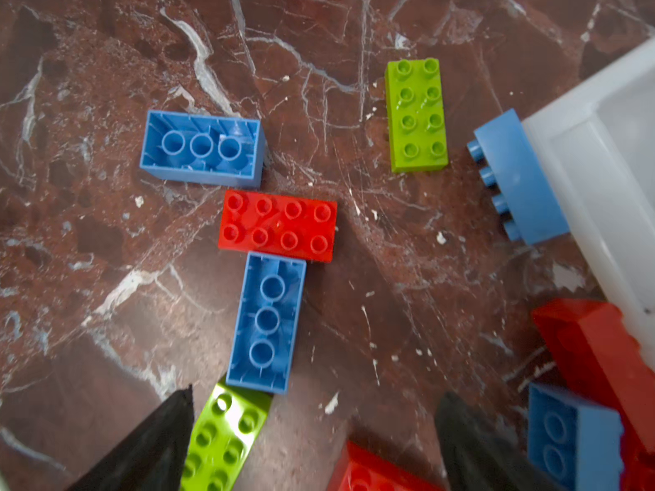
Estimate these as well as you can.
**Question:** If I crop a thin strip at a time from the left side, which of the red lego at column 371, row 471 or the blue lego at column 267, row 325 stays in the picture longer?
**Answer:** the red lego

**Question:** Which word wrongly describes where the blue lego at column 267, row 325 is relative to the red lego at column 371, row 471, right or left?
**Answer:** right

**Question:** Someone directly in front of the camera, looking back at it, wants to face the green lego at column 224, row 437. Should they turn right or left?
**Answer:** right

